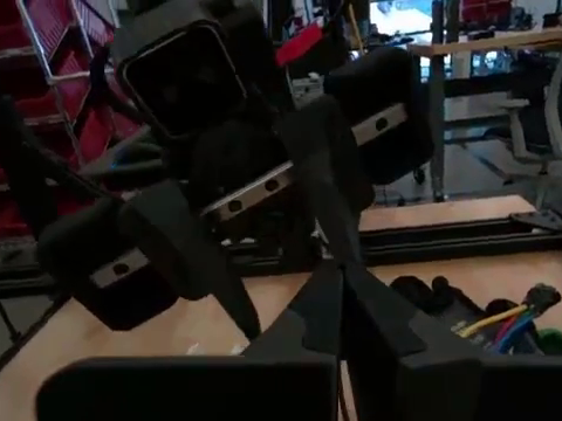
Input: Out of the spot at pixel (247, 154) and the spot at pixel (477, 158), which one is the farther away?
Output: spot at pixel (477, 158)
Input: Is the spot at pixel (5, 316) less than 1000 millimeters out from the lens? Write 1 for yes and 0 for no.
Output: 1
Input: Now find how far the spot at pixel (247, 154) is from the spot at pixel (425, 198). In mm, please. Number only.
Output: 2382
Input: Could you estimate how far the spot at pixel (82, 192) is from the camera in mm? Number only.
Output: 541
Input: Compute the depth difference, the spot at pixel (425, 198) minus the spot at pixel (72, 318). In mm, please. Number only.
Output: 1816
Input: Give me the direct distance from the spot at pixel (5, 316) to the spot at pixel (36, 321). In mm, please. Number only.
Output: 50
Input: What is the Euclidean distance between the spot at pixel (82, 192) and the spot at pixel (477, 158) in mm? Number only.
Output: 2966
